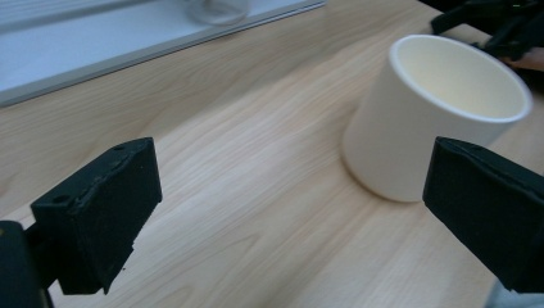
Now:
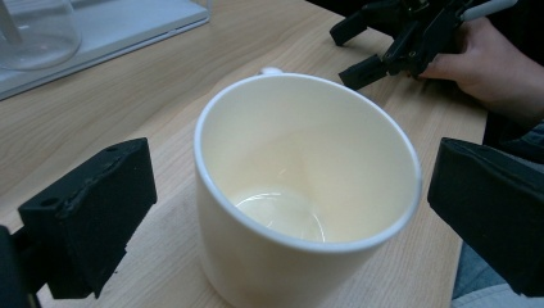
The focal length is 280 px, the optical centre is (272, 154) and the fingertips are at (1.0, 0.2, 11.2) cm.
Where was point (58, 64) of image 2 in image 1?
[233, 24]
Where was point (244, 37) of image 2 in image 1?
[355, 20]
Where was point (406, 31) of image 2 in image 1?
[508, 24]
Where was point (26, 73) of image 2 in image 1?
[213, 28]
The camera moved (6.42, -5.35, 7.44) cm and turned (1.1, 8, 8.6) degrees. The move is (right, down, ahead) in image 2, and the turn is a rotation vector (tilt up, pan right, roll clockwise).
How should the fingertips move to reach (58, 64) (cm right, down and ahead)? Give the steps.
Same point in image 1: (233, 24)
Lens distortion: small
With the camera's turn undone = (233, 24) rotated by (-1.1, -8, -8.6) degrees = (173, 37)
Parallax in x = 173 - 58 = 115 px
Pixels from centre = 173 - 272 = -99 px
Depth = (focal length · move right - pixels from centre · move ahead) / parallax = (280 · 6.42 - (-99) · 7.44) / 115 = (1797.6 - (-736.56)) / 115 = 2534.16 / 115 = 22.0 cm
Right of the camera ≈ -17.0 cm
Down from the camera ≈ -7.2 cm
Offset = (right, down, depth) - fingertips = (-17.0, -7.2, 22.0) - (1.0, 0.2, 11.2) = (-18.0, -7.4, 10.8) cm
If I closed now, would that point be between the fingertips? no
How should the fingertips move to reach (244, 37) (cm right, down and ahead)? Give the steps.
Same point in image 1: (355, 20)
Lens distortion: small
With the camera's turn undone = (355, 20) rotated by (-1.1, -8, -8.6) degrees = (294, 22)
Parallax in x = 294 - 244 = 50 px
Pixels from centre = 294 - 272 = 22 px
Depth = (focal length · move right - pixels from centre · move ahead) / parallax = (280 · 6.42 - 22 · 7.44) / 50 = (1797.6 - 163.68) / 50 = 1633.92 / 50 = 32.7 cm
Right of the camera = (x - centre x) · depth / focal length = (244 - 272) · 32.7 / 280 = -3.3 cm
Down from the camera = (y - centre y) · depth / focal length = (37 - 154) · 32.7 / 280 = -13.7 cm
Offset = (right, down, depth) - fingertips = (-3.3, -13.7, 32.7) - (1.0, 0.2, 11.2) = (-4.3, -13.9, 21.5) cm
If I closed now, would that point be between the fingertips? no
